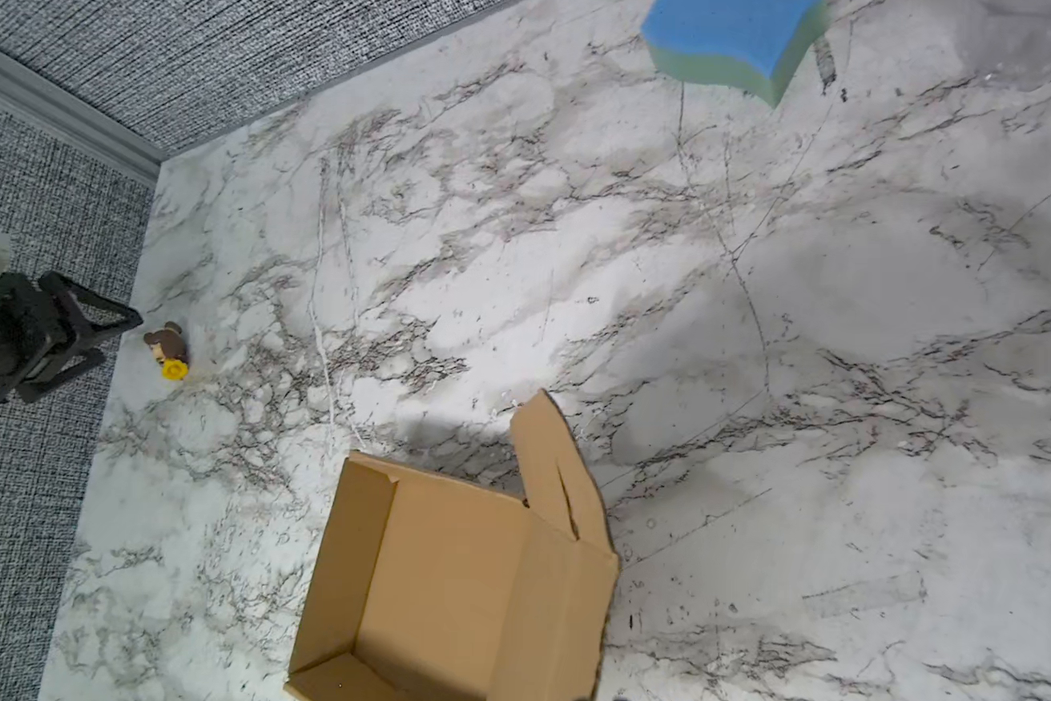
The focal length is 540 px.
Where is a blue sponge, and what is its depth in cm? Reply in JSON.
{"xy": [733, 26], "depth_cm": 34.4}
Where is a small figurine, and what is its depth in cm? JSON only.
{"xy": [167, 346], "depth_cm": 57.9}
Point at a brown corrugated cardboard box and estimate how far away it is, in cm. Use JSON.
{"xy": [461, 590], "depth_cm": 38.0}
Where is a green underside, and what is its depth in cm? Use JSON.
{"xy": [701, 69], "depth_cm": 36.8}
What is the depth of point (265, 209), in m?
0.589
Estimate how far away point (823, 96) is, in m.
0.341
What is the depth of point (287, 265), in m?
0.550
